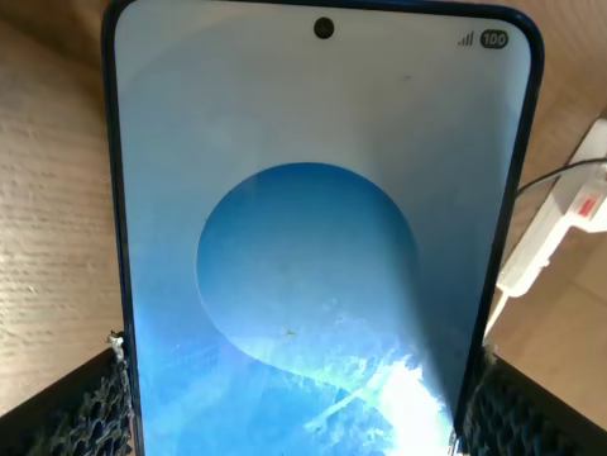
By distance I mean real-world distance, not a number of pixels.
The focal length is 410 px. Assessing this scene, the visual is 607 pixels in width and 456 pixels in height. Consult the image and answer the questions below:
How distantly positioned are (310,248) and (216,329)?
0.025 meters

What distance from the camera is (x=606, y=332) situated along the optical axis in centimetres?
74.4

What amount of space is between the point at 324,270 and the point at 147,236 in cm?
3.3

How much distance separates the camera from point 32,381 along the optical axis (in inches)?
6.30

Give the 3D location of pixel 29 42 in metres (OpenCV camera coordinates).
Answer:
(-0.072, -0.049, 0.107)

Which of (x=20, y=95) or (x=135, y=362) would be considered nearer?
(x=135, y=362)

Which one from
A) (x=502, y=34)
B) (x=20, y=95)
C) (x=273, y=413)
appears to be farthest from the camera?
(x=20, y=95)

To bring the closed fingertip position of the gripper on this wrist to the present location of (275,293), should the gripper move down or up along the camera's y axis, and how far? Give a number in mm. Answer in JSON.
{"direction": "up", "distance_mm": 21}

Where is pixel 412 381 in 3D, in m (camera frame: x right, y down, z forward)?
(0.022, 0.031, 0.083)

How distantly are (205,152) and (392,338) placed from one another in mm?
50

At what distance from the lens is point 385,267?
0.076 meters

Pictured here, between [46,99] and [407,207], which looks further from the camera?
[46,99]

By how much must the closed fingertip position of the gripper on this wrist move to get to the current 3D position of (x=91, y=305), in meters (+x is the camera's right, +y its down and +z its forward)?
(-0.082, -0.004, 0.064)

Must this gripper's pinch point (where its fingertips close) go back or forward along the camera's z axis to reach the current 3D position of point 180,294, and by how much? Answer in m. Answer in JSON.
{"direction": "back", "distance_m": 0.017}

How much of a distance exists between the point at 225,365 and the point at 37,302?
10.0 cm

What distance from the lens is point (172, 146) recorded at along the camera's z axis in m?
0.070

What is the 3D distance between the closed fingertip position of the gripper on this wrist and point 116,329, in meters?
0.110

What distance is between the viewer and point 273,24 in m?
0.065

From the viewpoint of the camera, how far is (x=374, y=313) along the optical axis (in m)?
0.079

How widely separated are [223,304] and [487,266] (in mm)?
50

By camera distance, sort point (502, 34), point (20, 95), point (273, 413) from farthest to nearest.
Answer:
point (20, 95) > point (273, 413) > point (502, 34)

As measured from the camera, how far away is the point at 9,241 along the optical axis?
0.422 feet

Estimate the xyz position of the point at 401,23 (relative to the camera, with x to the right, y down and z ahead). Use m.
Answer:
(0.015, -0.032, 0.064)

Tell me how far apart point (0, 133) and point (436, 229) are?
0.118 metres

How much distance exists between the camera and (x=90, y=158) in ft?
0.431

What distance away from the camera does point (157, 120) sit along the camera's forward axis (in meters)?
0.069

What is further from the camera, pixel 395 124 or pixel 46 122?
pixel 46 122
